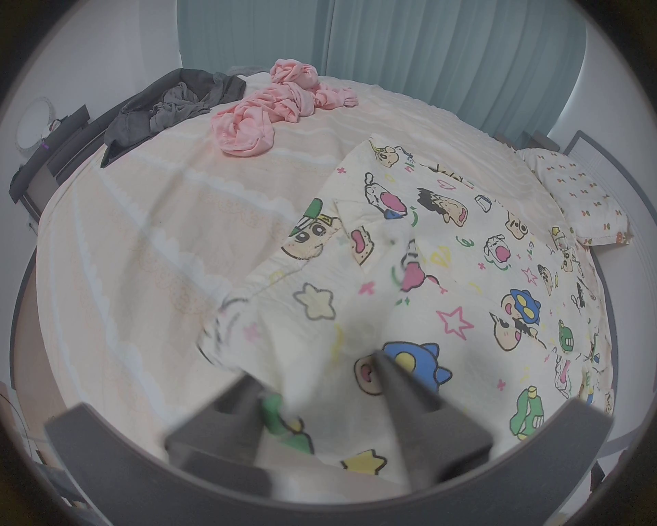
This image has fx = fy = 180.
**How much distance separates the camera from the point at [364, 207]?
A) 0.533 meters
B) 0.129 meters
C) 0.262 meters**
B

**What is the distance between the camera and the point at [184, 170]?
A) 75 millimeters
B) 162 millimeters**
B

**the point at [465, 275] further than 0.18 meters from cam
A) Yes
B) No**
B

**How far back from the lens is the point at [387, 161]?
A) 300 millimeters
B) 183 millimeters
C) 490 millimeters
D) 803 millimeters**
B

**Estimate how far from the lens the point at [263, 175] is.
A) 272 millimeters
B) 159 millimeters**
B

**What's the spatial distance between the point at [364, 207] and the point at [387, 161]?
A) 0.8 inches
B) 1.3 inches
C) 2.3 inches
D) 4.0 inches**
D

